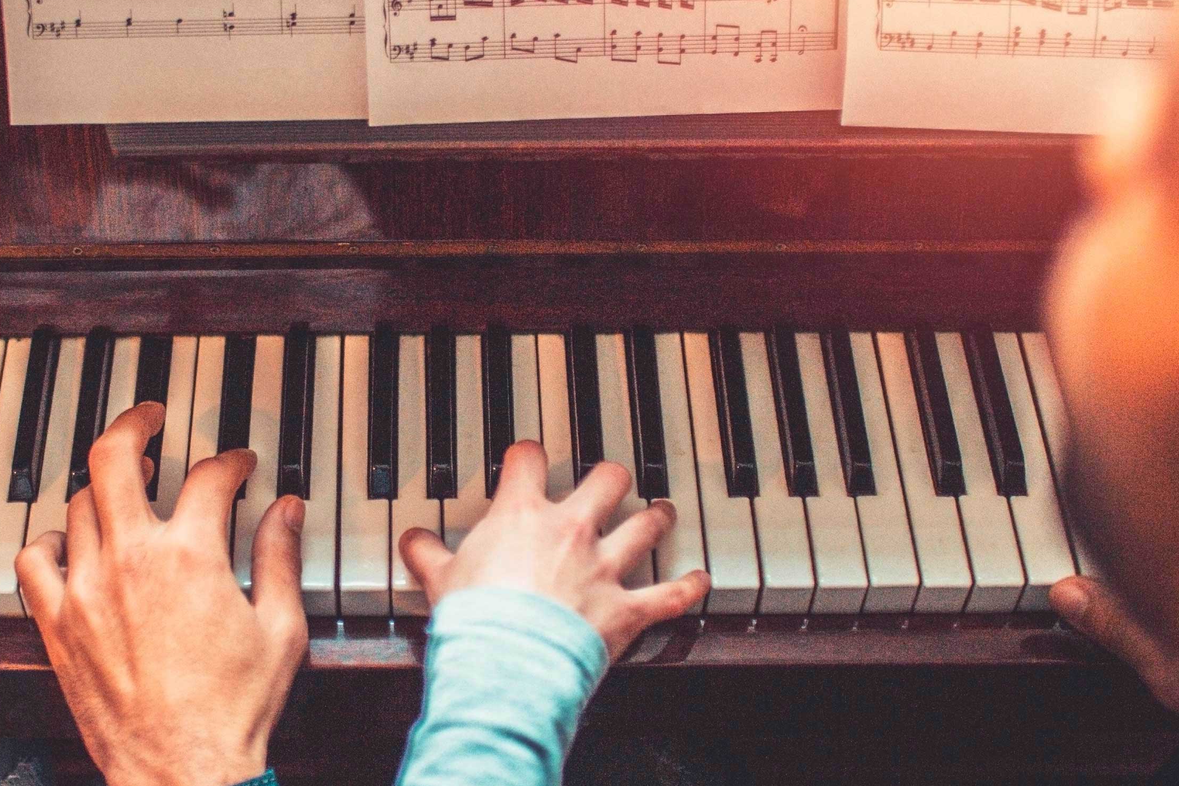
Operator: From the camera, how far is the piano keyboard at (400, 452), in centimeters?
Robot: roughly 62.6 cm
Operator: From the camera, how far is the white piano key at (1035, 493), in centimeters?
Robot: roughly 61.5 cm
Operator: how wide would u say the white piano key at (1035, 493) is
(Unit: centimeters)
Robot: roughly 2.1 cm
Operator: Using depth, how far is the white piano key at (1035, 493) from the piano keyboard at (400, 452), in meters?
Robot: roughly 0.282 m
